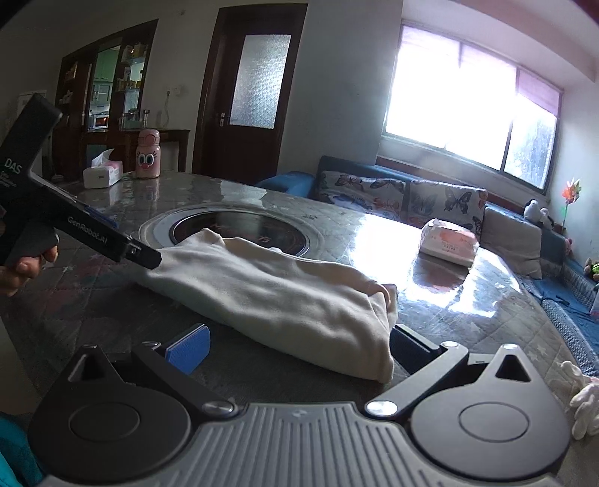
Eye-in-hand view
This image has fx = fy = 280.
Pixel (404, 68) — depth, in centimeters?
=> 222 centimeters.
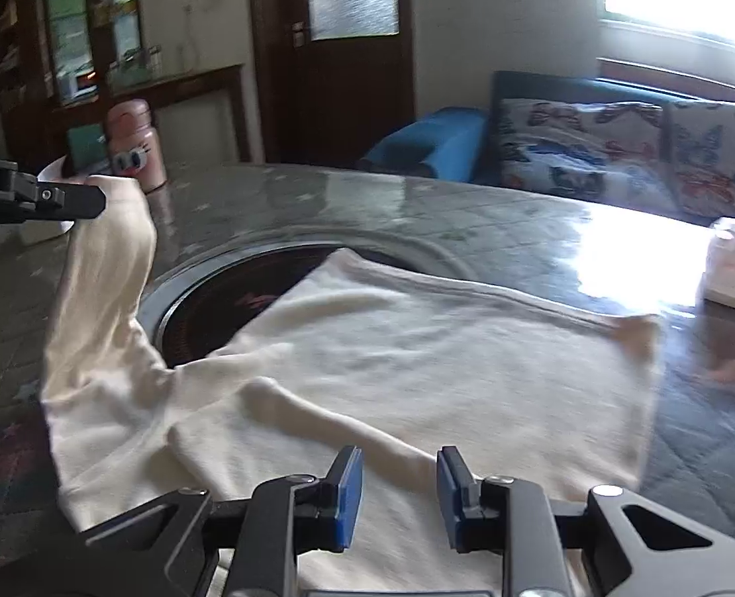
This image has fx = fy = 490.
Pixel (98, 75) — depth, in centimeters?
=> 279 centimeters.
